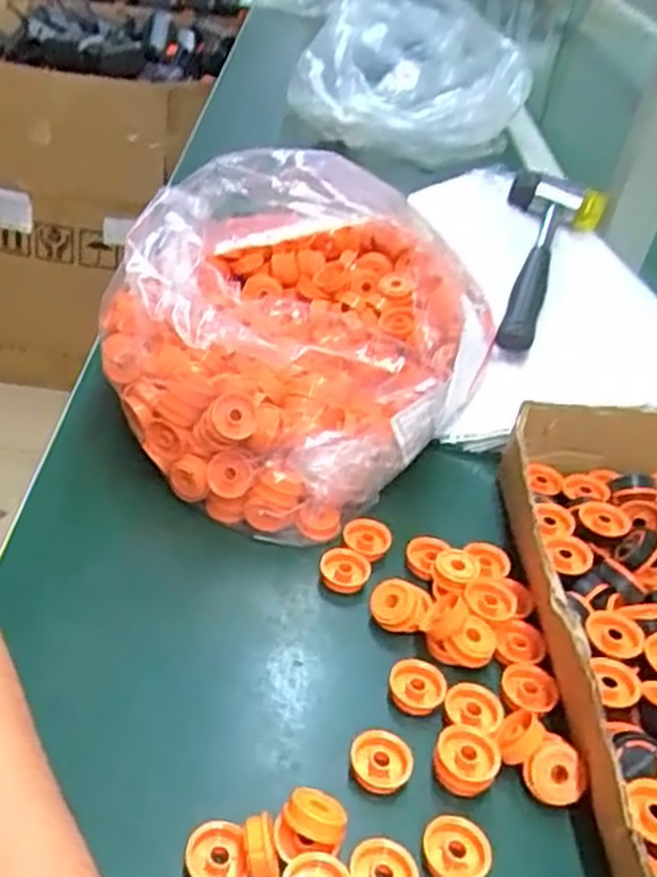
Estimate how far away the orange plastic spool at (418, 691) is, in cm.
38.8
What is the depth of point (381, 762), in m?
0.352
